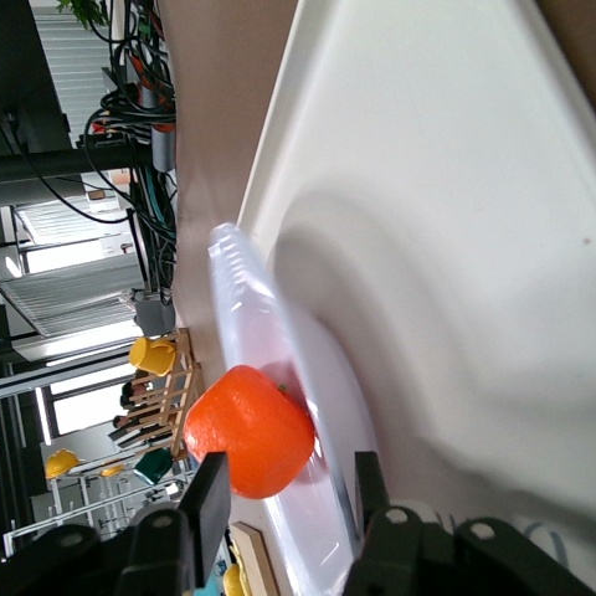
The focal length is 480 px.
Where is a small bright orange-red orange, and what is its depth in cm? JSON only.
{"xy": [246, 419], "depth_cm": 19.8}
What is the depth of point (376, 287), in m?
0.184
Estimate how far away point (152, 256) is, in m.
1.010
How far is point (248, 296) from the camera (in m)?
0.257
